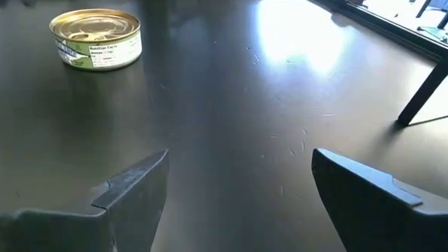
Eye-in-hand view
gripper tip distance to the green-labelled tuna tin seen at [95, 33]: 24 centimetres.
